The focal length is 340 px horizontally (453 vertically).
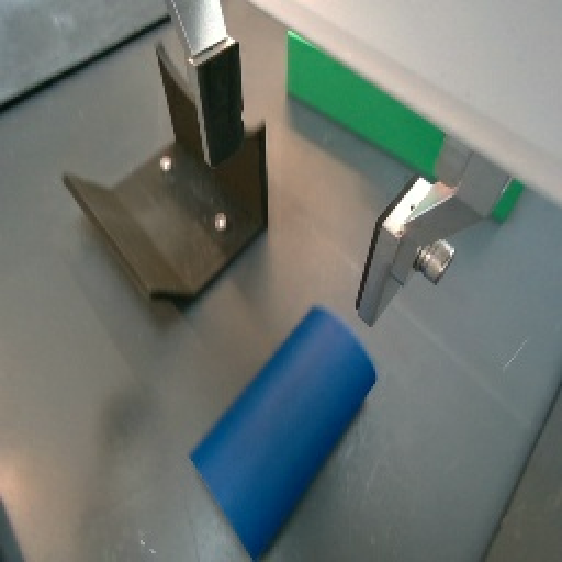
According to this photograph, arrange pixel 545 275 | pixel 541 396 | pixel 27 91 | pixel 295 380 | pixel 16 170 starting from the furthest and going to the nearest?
pixel 27 91
pixel 16 170
pixel 545 275
pixel 541 396
pixel 295 380

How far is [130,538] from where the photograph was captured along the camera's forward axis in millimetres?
187

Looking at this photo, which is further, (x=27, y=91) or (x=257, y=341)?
(x=27, y=91)

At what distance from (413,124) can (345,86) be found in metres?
0.068

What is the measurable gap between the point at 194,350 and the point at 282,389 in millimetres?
78

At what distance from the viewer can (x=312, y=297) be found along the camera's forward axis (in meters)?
0.254

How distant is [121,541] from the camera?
0.186m

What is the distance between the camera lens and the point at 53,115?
1.178 feet

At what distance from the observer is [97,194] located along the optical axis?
0.272 meters

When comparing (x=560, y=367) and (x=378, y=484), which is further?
(x=560, y=367)

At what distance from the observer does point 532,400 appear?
0.216m

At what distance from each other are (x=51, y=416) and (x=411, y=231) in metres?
0.231

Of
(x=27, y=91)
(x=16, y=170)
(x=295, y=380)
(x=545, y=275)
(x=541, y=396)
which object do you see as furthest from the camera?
(x=27, y=91)

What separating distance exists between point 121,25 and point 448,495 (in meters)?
0.483

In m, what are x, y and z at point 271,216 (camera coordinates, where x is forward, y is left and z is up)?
(0.290, 0.003, 0.041)

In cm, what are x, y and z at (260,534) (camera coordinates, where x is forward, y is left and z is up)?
(16.3, 0.7, -9.1)

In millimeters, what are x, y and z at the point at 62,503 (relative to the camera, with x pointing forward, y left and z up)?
(195, 122, -96)

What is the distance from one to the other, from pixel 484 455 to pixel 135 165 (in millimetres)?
325

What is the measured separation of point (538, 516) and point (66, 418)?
0.272 meters

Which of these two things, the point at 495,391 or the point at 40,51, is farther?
the point at 40,51

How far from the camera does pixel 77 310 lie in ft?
0.829

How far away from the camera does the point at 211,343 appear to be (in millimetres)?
239

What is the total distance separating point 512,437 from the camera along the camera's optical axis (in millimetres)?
206
